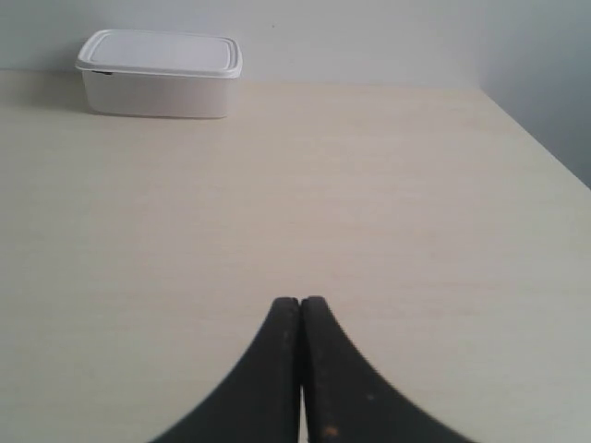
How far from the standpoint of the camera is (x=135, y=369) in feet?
0.96

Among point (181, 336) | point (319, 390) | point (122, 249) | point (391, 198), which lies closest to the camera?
point (319, 390)

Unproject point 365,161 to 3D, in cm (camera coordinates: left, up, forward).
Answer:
(-8.3, 5.0, 53.0)

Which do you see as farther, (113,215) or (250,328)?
(113,215)

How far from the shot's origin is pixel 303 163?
0.51 meters

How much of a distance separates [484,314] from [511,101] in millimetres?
512

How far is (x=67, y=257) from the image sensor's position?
363 millimetres

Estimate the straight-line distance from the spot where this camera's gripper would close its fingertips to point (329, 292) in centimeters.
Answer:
24.6

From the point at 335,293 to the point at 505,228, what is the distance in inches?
8.00

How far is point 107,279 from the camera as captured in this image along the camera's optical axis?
1.144ft

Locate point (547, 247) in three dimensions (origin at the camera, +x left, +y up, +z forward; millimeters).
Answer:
(-239, -41, 435)

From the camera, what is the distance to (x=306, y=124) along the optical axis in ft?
1.93

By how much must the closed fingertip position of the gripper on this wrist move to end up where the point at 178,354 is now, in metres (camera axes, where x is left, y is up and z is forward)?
(0.078, -0.066, 0.184)

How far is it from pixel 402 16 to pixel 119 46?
1.228ft

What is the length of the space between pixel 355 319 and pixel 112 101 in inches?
15.16

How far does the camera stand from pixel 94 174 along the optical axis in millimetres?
454

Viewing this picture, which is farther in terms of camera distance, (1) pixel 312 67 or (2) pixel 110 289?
(1) pixel 312 67

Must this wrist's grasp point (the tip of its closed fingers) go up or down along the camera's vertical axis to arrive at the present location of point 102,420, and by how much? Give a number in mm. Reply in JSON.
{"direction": "down", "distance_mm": 91}

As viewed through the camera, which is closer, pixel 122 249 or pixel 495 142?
pixel 122 249

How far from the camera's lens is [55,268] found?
353 millimetres

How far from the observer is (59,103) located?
56.1 cm

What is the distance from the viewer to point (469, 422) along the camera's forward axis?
288mm

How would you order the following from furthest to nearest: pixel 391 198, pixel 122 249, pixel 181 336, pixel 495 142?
pixel 495 142, pixel 391 198, pixel 122 249, pixel 181 336

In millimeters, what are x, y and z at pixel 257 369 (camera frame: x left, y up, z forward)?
(7, -30, 82)

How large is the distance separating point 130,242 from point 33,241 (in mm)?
75

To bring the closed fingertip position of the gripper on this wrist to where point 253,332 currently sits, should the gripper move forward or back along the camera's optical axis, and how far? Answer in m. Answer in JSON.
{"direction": "forward", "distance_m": 0.204}

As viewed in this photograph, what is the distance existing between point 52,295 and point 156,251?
0.265 ft
